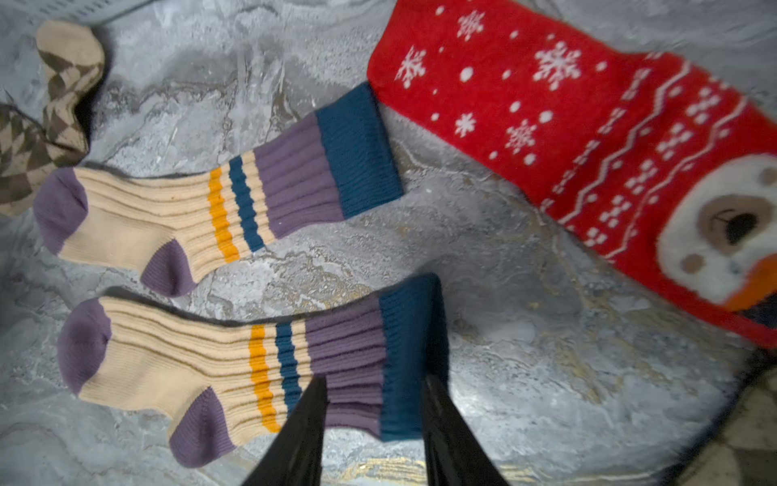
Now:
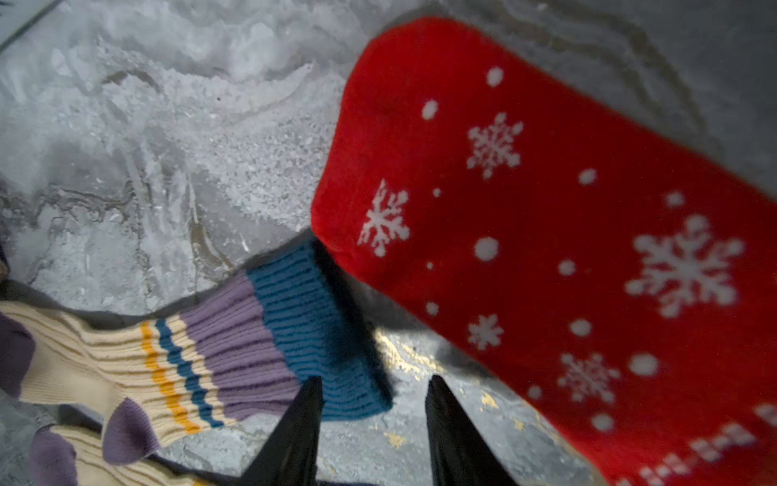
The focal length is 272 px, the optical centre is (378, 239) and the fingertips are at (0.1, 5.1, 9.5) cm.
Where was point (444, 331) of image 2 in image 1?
[441, 132]
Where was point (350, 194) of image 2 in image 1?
[393, 52]
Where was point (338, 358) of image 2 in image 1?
[372, 156]
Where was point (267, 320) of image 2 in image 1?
[323, 139]
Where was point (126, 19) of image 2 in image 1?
out of view
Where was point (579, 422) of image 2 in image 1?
[518, 166]
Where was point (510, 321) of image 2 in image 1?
[478, 114]
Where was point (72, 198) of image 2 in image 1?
[180, 87]
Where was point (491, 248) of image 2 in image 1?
[469, 73]
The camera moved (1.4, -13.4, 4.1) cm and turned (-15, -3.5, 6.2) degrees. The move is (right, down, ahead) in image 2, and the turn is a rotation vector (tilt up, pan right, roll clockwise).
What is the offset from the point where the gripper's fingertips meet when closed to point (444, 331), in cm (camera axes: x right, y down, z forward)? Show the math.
Same point in image 1: (441, 132)
Lens distortion: small
With the camera's turn undone = (441, 132) rotated by (15, 3.5, -6.2) degrees = (452, 26)
Disparity in y = 26 - 331 = -305 px
Pixels from centre = 26 - 239 = -213 px
Depth = (focal length · move down - pixels from centre · move ahead) / disparity = (272 · (-13.4) - (-213) · 4.1) / (-305) = (-3644.8 - (-873.3)) / (-305) = -2771.5 / (-305) = 9.1 cm
Right of the camera ≈ 2.2 cm
Down from the camera ≈ 2.9 cm
From the fingertips = (right, down, depth) - fingertips = (2.2, 2.9, 9.1) - (0.1, 5.1, 9.5) = (2.1, -2.2, -0.4) cm
Would the fingertips close on that exact spot? no
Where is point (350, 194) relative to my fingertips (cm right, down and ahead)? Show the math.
Same point in image 1: (393, 52)
Lens distortion: small, but non-square pixels can throw off triangulation
Depth by eye ≈ 9.6 cm
Right of the camera = (x - centre x) · depth / focal length = (350 - 378) · 9.6 / 272 = -1.0 cm
Down from the camera = (y - centre y) · depth / focal length = (194 - 239) · 9.6 / 272 = -1.6 cm
From the fingertips = (right, down, depth) - fingertips = (-1.0, -1.6, 9.6) - (0.1, 5.1, 9.5) = (-1.1, -6.7, 0.1) cm
Would the fingertips close on that exact spot? no
